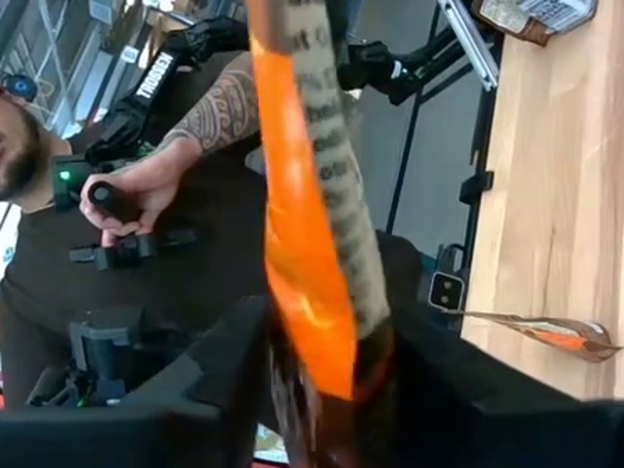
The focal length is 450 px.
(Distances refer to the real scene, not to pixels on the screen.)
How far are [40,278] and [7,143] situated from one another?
0.20 metres

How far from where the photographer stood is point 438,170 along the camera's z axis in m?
2.22

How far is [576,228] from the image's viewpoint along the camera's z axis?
46.4 centimetres

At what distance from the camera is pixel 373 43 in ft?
2.79

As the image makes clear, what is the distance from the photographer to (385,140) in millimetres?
2900

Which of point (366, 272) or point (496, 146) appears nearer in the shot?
point (366, 272)

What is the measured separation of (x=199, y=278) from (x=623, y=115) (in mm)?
494

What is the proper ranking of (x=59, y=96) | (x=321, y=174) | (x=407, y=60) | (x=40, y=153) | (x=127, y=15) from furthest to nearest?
(x=127, y=15) → (x=59, y=96) → (x=407, y=60) → (x=40, y=153) → (x=321, y=174)

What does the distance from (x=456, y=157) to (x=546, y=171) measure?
1663mm

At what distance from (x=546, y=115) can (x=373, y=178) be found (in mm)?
2346

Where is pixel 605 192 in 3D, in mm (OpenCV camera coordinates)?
(275, -39, 449)

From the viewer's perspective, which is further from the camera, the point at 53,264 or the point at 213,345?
the point at 53,264

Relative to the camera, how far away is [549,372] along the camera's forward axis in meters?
0.43

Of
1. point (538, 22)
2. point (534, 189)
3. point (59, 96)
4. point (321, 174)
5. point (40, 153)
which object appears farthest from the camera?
point (59, 96)

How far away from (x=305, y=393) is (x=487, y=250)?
20.71 inches

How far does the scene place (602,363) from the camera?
39.6 centimetres

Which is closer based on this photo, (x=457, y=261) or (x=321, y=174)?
(x=321, y=174)

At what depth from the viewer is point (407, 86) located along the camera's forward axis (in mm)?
882

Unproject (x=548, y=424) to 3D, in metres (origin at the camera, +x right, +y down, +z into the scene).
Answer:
(0.024, 0.019, 0.047)

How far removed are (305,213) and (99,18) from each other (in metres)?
4.44

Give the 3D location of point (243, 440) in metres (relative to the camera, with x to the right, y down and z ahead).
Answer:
(-0.011, 0.033, 0.071)

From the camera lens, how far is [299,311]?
7.7cm

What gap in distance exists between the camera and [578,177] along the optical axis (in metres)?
0.48
